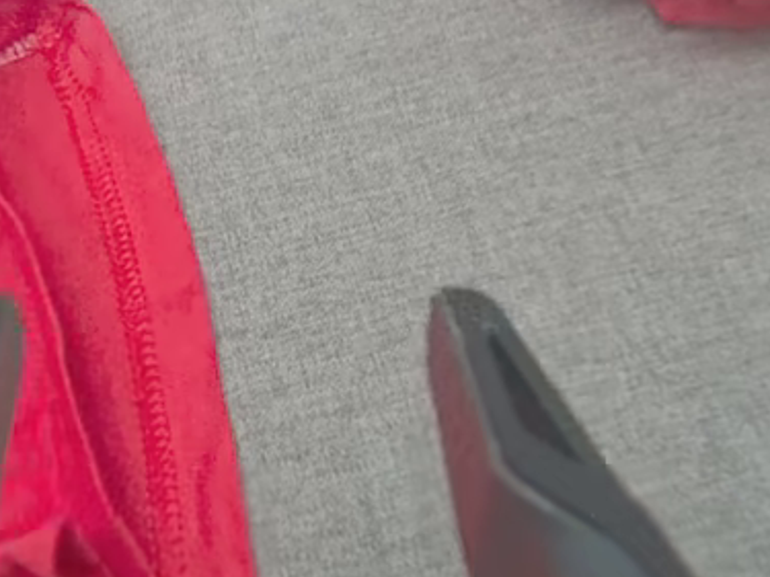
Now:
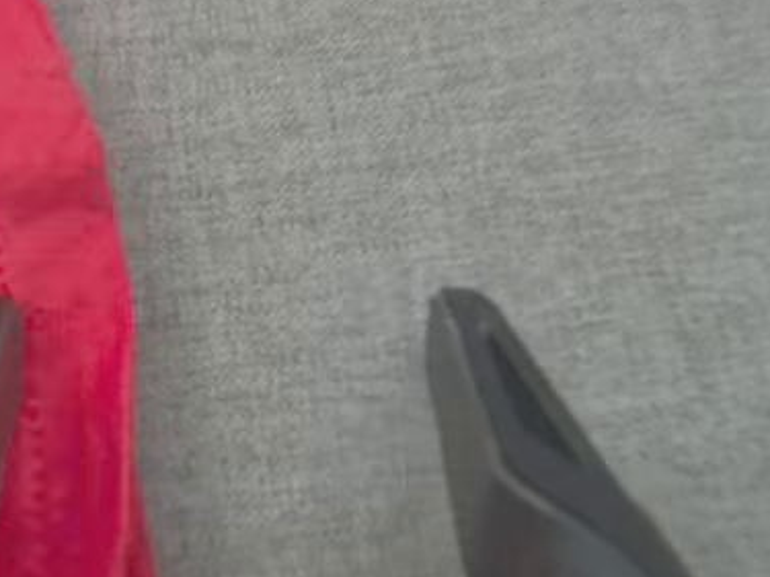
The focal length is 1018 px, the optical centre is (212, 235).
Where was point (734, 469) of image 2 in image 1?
out of view
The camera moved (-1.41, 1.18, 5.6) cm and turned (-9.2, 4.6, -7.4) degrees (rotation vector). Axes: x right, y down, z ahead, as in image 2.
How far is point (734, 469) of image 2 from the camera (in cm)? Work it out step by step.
Same point in image 1: out of view, so can't triangulate
Depth by eye: about 10.5 cm
